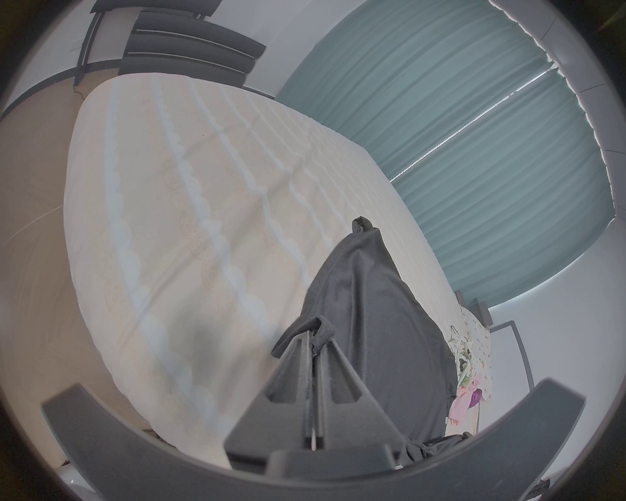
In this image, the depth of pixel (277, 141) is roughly 30 centimetres.
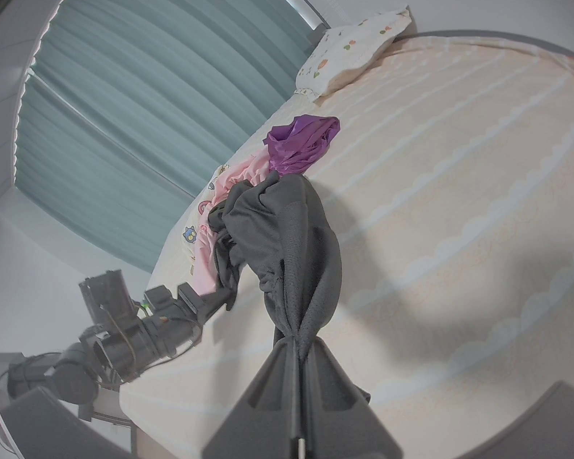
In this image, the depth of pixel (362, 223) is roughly 19 centimetres.
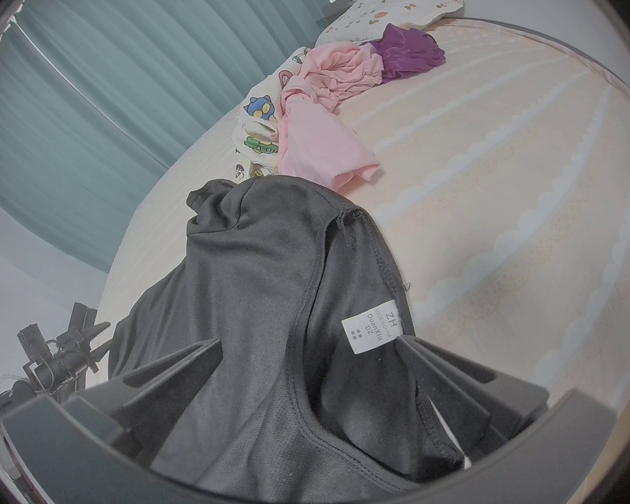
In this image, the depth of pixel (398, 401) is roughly 9 centimetres.
